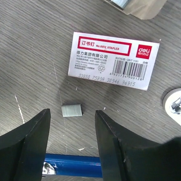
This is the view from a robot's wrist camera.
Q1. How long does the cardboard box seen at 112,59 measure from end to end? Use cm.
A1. 6.8 centimetres or so.

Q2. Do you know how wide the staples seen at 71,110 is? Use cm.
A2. I'd estimate 1.4 centimetres.

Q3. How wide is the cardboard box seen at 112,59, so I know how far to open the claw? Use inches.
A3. Maybe 1.5 inches.

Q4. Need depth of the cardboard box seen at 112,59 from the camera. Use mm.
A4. The camera is 130 millimetres from the cardboard box seen at 112,59.

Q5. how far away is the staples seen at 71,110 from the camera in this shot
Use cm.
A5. The depth is 17.1 centimetres.

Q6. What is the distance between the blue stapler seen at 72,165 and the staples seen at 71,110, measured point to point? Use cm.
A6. Estimated: 6.8 centimetres.

